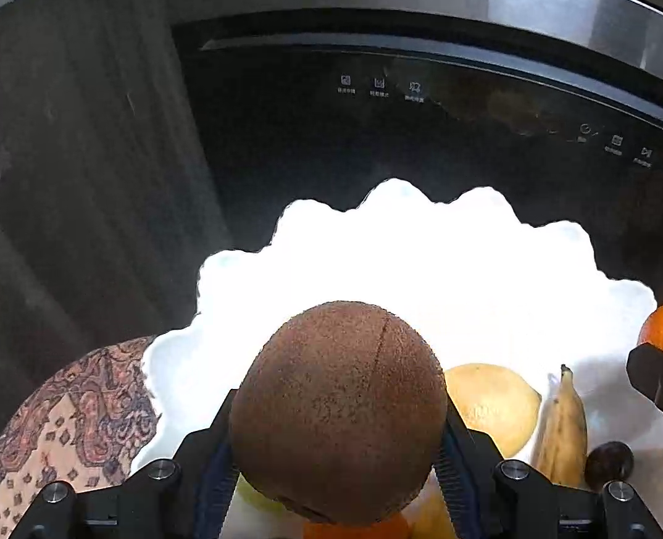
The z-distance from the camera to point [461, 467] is 7.4 cm.
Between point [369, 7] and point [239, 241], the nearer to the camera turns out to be point [369, 7].
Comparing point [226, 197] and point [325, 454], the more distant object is point [226, 197].
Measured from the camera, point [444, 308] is 22.9 cm away.
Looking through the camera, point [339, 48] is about 26.2 cm away.
